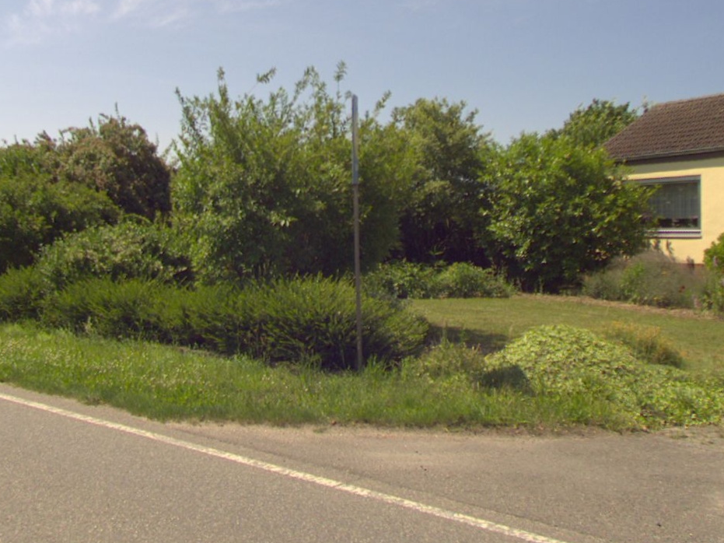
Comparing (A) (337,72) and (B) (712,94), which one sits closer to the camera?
(A) (337,72)

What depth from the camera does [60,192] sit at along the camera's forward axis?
46.6 feet

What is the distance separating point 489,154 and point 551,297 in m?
4.52

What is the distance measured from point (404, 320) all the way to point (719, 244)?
50.3ft

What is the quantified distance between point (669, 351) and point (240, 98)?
5.91 m

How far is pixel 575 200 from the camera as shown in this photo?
20.3 meters

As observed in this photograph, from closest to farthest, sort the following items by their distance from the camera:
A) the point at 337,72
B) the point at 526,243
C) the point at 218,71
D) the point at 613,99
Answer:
the point at 218,71
the point at 337,72
the point at 526,243
the point at 613,99

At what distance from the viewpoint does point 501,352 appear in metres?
10.1

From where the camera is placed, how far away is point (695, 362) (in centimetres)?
840

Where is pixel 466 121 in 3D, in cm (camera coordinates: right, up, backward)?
(336, 476, -2582)

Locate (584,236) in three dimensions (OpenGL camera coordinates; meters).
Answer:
(5.29, 0.85, -19.69)

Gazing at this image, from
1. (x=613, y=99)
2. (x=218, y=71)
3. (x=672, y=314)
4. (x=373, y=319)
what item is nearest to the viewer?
(x=373, y=319)

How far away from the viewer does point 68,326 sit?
34.2 feet

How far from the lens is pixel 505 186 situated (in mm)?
20556

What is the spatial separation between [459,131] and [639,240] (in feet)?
18.3

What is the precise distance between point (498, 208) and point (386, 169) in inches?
471

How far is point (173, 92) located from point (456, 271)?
9.86 meters

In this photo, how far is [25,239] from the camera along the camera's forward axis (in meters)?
13.5

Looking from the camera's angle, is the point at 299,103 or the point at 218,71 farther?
the point at 299,103

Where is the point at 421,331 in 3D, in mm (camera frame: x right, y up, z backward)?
(610, -609, -8460)

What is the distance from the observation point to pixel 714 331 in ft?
42.2

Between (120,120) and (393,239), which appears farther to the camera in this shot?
(120,120)

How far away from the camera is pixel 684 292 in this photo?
15.8 metres
